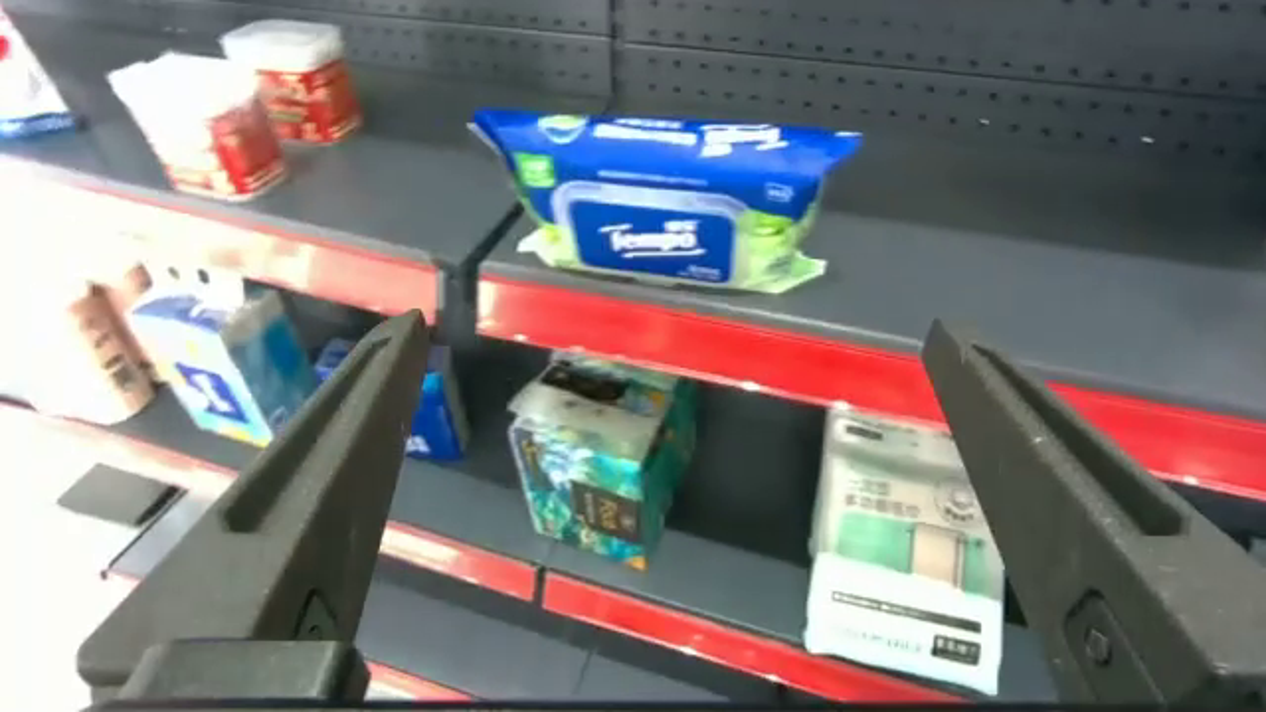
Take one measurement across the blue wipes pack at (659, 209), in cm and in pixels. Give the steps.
Physical span ≈ 9.0 cm
Opposite edges: (654, 281), (666, 119)
Span in the image = √((666 − 654)² + (281 − 119)²) = 162 px
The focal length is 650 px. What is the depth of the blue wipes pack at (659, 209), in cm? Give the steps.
Distance = focal length × physical span ÷ span in the image = 650 × 9.0 ÷ 162 = 36.1 cm
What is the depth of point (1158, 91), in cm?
47.4
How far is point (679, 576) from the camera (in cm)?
64.4
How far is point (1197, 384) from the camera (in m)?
0.33
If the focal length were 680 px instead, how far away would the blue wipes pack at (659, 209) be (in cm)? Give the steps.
Distance = focal length × physical span ÷ span in the image = 680 × 9.0 ÷ 162 = 37.8 cm
